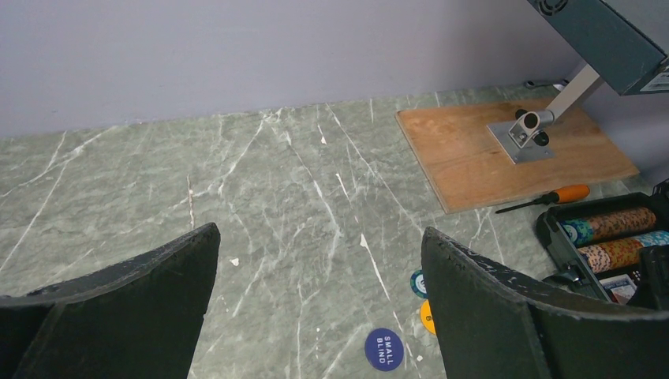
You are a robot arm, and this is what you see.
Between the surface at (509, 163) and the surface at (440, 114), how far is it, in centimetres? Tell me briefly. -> The estimated distance from the surface at (509, 163) to the surface at (440, 114) is 15.5 cm.
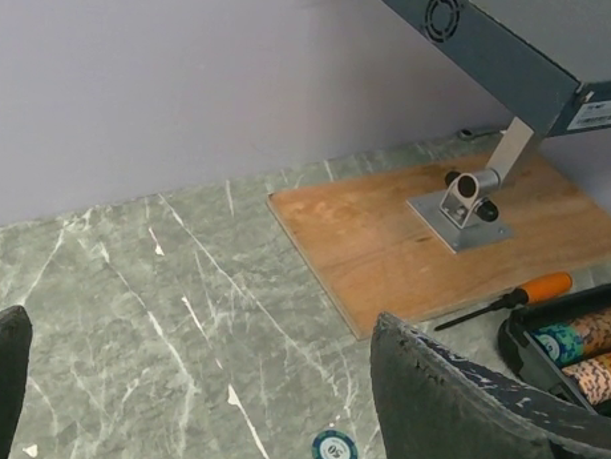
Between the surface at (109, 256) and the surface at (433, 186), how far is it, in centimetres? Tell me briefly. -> The estimated distance from the surface at (109, 256) to the surface at (433, 186) is 43.7 cm.
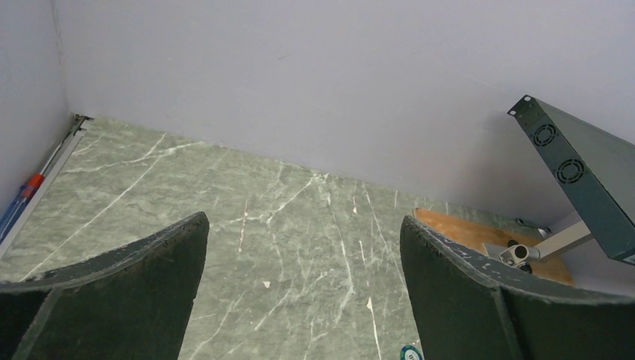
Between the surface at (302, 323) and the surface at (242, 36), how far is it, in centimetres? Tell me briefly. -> The estimated distance from the surface at (302, 323) to the surface at (242, 36) is 43.8 cm.
